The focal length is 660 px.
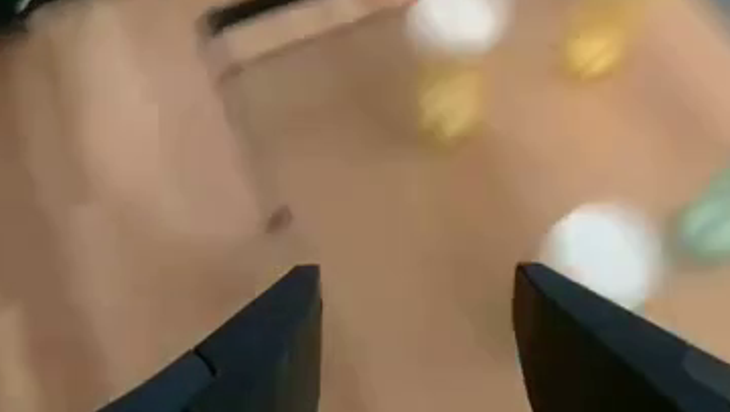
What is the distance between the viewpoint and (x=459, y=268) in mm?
225

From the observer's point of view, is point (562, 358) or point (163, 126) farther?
point (163, 126)

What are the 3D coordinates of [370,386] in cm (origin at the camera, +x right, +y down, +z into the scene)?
(0.2, 5.7, 21.0)

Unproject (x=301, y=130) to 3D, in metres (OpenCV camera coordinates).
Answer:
(-0.024, -0.029, 0.250)

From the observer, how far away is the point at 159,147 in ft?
1.379

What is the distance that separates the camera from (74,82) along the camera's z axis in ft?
1.456

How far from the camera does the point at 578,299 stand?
0.295ft

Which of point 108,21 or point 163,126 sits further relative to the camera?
point 108,21

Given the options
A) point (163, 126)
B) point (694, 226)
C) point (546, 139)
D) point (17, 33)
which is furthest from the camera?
point (17, 33)

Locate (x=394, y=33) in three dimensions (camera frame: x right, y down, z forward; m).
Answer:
(0.012, -0.071, 0.268)

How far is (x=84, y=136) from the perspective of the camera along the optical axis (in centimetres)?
42.5

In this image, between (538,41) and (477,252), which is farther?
(538,41)

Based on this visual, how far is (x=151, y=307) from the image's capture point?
0.375 meters

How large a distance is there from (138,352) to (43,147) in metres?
0.156

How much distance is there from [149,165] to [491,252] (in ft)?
0.863

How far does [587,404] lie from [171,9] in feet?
1.492

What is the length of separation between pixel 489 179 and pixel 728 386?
0.577 feet

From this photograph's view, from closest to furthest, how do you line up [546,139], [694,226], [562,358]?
[562,358], [694,226], [546,139]

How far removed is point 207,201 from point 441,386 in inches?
9.26

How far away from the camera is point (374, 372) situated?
212 millimetres

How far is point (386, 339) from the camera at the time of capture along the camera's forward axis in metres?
0.216

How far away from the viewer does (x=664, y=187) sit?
0.236m

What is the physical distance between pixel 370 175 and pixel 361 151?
1.1cm
